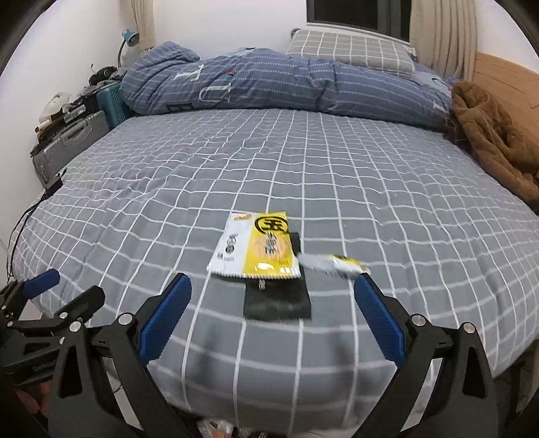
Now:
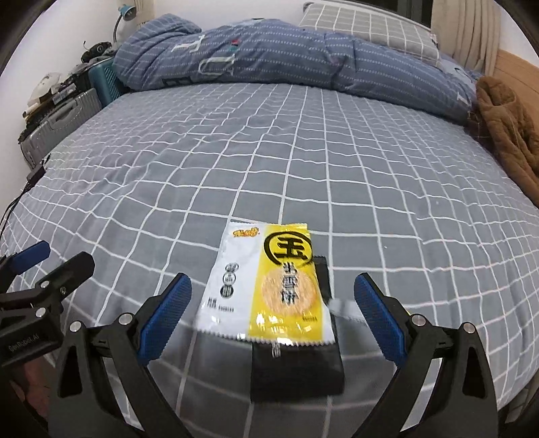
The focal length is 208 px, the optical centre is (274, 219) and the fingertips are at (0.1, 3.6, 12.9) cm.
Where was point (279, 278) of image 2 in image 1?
[264, 240]
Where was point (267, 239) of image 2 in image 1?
[257, 220]
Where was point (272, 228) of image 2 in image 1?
[261, 215]
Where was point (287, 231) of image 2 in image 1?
[271, 216]
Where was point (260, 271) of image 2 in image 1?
[251, 237]
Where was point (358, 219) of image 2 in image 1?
[324, 208]
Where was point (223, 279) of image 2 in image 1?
[227, 242]
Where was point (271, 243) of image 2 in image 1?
[259, 222]
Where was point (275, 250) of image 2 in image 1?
[262, 226]
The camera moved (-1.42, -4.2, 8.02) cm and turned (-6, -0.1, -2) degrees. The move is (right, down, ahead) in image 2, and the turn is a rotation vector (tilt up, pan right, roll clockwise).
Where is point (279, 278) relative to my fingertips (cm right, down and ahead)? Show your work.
Same point in image 1: (264, 240)
Lens distortion: small
Corrected for the turn = (264, 240) rotated by (6, 0.1, 2) degrees = (264, 218)
Parallax in y = 218 - 278 = -60 px
Pixels from centre = 218 - 219 = -1 px
Depth = (focal length * move down - pixels from centre * move ahead) / parallax = (208 * (-4.2) - (-1) * 8.02) / (-60) = (-873.6 - (-8.02)) / (-60) = -865.58 / (-60) = 14.4 cm
Right of the camera = (x - centre x) * depth / focal length = (279 - 274) * 14.4 / 208 = 0.3 cm
Down from the camera = (y - centre y) * depth / focal length = (278 - 219) * 14.4 / 208 = 4.1 cm
From the fingertips = (right, down, depth) - fingertips = (0.3, 4.1, 14.4) - (0.1, 3.6, 12.9) = (0.2, 0.5, 1.5) cm
Would closing now pinch that exact spot? maybe
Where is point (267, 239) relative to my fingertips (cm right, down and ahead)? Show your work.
Same point in image 1: (257, 220)
Lens distortion: small
Corrected for the turn = (257, 220) rotated by (6, 0.1, 2) degrees = (258, 198)
Parallax in y = 198 - 239 = -41 px
Pixels from centre = 198 - 219 = -21 px
Depth = (focal length * move down - pixels from centre * move ahead) / parallax = (208 * (-4.2) - (-21) * 8.02) / (-41) = (-873.6 - (-168.42)) / (-41) = -705.18 / (-41) = 17.2 cm
Right of the camera = (x - centre x) * depth / focal length = (267 - 274) * 17.2 / 208 = -0.6 cm
Down from the camera = (y - centre y) * depth / focal length = (239 - 219) * 17.2 / 208 = 1.7 cm
From the fingertips = (right, down, depth) - fingertips = (-0.6, 1.7, 17.2) - (0.1, 3.6, 12.9) = (-0.7, -1.9, 4.3) cm
Would closing now pinch that exact spot? no
